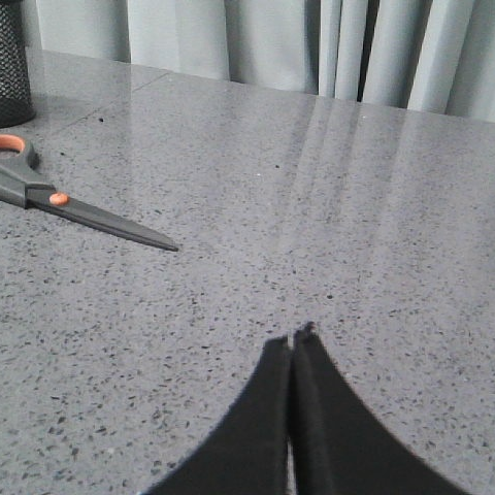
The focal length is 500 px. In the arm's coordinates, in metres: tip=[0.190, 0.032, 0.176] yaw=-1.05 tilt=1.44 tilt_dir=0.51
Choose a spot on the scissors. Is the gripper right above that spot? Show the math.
Scissors: pixel (48, 192)
Going straight down, the gripper lands: below the picture
Offset right in the picture ≈ -0.143 m
Offset up in the picture ≈ 0.199 m
Picture right, in the arm's axes = (cos(yaw), sin(yaw)) = (cos(-1.05), sin(-1.05)) = (0.498, -0.867)
Picture up, in the arm's axes = (-sin(yaw), cos(yaw)) = (0.867, 0.498)
Move = offset right × picture right + offset up × picture up = -0.143 × (0.498, -0.867) + 0.199 × (0.867, 0.498) = (0.101, 0.223) m
New position = tip + move = (0.190, 0.032) + (0.101, 0.223) = (0.291, 0.255) m
Distance to move = √(0.101² + 0.223²) = 0.245 m
Lined up (within 0.02 m)? 0.245 ≥ 0.02, so no
